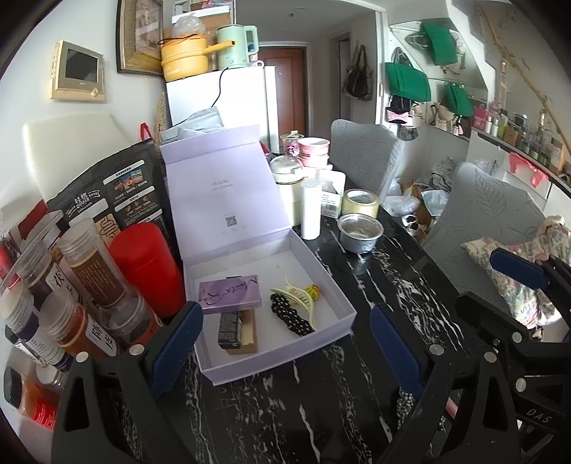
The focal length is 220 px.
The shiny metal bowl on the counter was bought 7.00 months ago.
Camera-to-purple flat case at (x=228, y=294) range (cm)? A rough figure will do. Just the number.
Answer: 29
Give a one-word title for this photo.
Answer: Kitchen
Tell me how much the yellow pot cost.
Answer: Can't tell from the photo
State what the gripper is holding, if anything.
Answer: Nothing
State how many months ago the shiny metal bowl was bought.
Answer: The shiny metal bowl was bought 7.00 months ago.
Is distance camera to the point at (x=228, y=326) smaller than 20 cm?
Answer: No.
